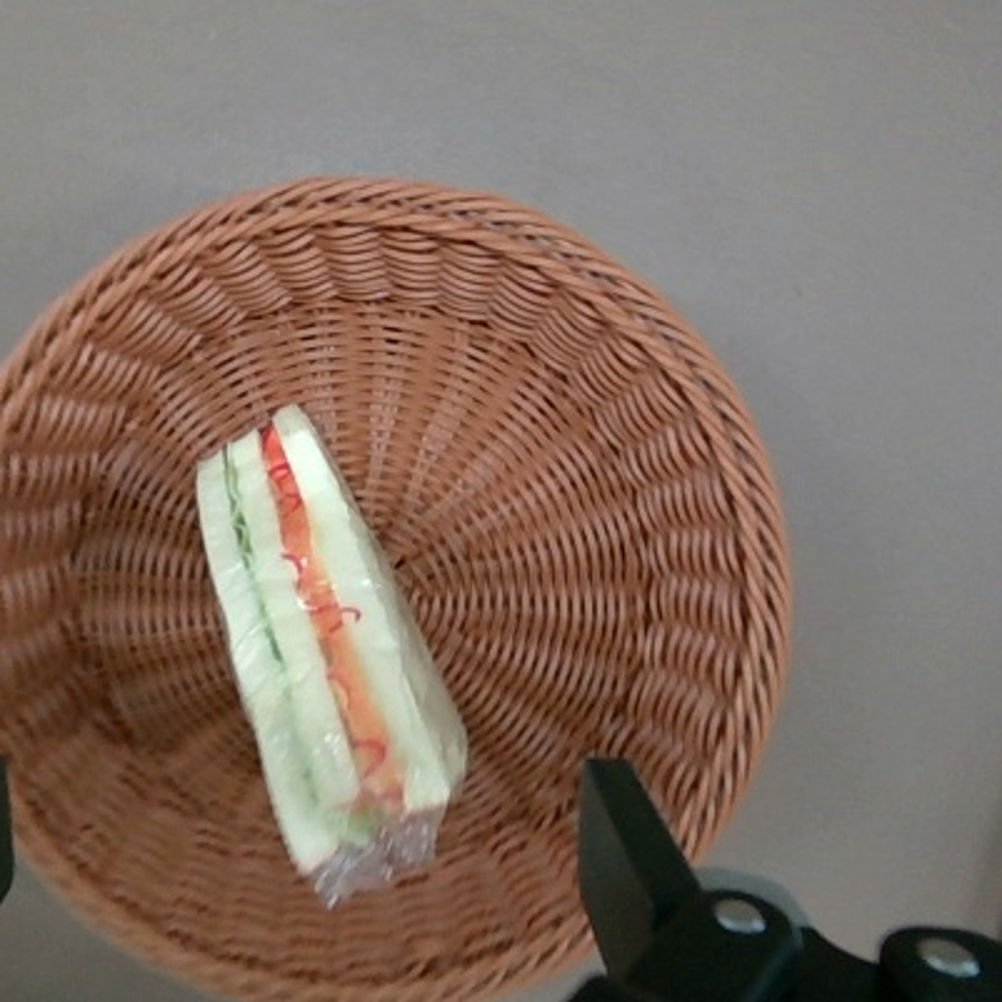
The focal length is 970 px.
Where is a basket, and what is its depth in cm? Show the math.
Pixel: (615, 503)
Opposite edges: (40, 870), (678, 317)
Span in the image = √((678 - 40)² + (870 - 317)²) = 844 px
Actual span ≈ 28.8 cm
Distance from the camera = focal length × actual span / span in the image = 970 × 28.8 / 844 = 33.1 cm
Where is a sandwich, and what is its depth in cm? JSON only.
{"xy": [326, 650], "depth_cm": 28.5}
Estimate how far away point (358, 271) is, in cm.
34.0
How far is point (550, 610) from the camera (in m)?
0.366
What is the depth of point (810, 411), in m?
0.376
